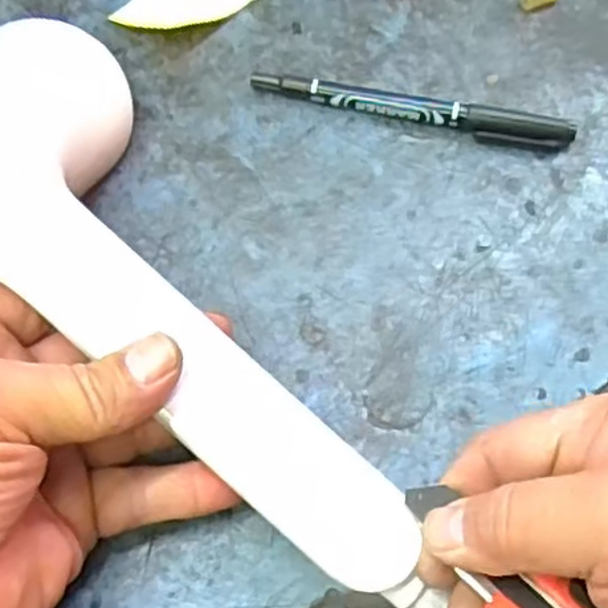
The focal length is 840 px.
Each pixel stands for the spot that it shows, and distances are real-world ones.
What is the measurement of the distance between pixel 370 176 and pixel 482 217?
0.162 feet

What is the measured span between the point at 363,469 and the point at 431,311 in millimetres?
80

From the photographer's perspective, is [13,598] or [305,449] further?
[305,449]

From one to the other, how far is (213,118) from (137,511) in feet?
0.575

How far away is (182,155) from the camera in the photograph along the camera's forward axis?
355 mm

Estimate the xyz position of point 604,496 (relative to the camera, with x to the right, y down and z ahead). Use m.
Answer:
(0.078, 0.050, 0.214)

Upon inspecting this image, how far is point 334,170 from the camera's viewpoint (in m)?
0.352

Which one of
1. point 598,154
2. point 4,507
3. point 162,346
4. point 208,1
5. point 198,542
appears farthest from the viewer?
point 208,1

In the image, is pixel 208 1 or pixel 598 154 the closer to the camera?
pixel 598 154

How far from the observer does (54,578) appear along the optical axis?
0.244 meters

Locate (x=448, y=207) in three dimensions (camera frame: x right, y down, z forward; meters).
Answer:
(0.059, -0.039, 0.344)

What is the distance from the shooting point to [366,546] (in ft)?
0.861

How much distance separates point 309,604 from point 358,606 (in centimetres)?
1.7

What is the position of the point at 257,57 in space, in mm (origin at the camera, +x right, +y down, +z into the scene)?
(-21, -109, 377)

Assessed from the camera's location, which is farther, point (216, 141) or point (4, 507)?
point (216, 141)

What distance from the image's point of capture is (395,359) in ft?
1.029

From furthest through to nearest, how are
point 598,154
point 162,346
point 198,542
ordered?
point 598,154, point 198,542, point 162,346

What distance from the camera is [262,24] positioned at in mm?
386

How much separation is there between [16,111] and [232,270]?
0.097m

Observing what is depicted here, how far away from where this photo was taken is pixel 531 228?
338 millimetres

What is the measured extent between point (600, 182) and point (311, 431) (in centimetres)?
17.0

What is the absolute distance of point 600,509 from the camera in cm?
21.2

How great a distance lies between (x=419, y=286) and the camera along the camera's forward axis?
327 millimetres
